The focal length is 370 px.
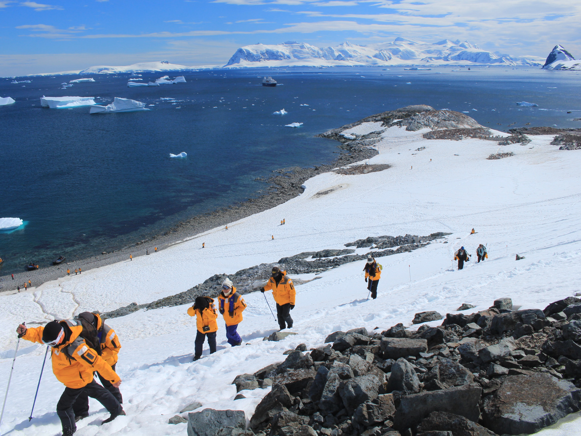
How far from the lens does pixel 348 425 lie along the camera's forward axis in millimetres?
4257

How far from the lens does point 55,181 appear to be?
146 ft

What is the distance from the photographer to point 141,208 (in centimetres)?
3731

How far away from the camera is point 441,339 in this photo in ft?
20.0

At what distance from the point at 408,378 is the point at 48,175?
53.2 meters

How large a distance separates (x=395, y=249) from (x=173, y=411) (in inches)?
624

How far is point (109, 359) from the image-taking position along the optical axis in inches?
232

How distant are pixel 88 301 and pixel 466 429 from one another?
20950 mm

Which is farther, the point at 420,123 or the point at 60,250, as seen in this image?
the point at 420,123

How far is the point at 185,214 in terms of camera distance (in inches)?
1418

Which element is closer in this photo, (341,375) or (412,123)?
(341,375)

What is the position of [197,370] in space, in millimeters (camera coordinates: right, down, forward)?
(-1792, 2932, 7207)

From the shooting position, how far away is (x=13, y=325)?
1713 cm

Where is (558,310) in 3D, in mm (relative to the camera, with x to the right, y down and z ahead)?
(4638, 1590, 6465)

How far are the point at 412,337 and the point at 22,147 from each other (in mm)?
72646

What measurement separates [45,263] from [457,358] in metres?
30.8

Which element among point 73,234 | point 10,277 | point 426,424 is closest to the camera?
point 426,424

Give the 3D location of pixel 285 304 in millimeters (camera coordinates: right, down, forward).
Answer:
(-128, 2104, 9110)

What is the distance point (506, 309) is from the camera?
23.9 feet

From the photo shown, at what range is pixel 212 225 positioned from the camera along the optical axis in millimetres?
33387

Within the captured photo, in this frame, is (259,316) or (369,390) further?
(259,316)

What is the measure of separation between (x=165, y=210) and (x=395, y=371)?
3490 cm

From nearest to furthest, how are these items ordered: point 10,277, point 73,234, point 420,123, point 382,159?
1. point 10,277
2. point 73,234
3. point 382,159
4. point 420,123
